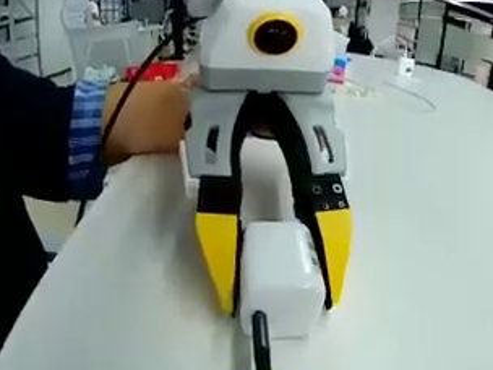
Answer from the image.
The small white charger and the blue checked sleeve @ 86,171 differ in depth, and the closer of them is the small white charger.
The true length of the small white charger, not its pixel size, is 56 mm.
The small white charger is roughly 36 mm across.
